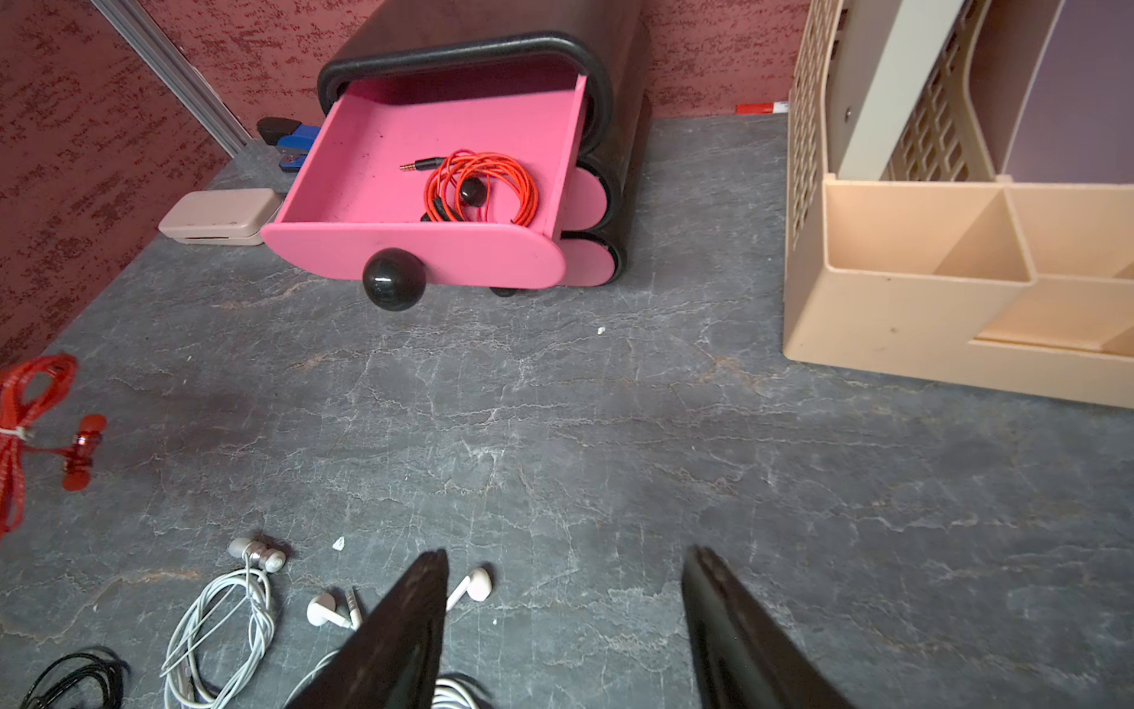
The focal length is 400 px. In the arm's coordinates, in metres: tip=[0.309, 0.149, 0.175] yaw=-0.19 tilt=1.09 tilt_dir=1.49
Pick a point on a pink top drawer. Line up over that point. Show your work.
Pink top drawer: at (478, 251)
Where the gripper would land: (623, 617)
Error right in the image ≈ -0.045 m
Error up in the image ≈ 0.132 m
Image right, in the arm's axes = (cos(yaw), sin(yaw)) = (cos(-0.19), sin(-0.19)) = (0.982, -0.189)
Image up, in the arm's axes = (-sin(yaw), cos(yaw)) = (0.189, 0.982)
Move = error right * image right + error up * image up = -0.045 * (0.982, -0.189) + 0.132 * (0.189, 0.982) = (-0.019, 0.138) m
Target = tip + move = (0.309, 0.149) + (-0.019, 0.138) = (0.290, 0.287) m
Distance to move = sqrt((-0.019)^2 + 0.138^2) = 0.139 m
Lined up already (within 0.02 m)? 0.139 >= 0.02, so no
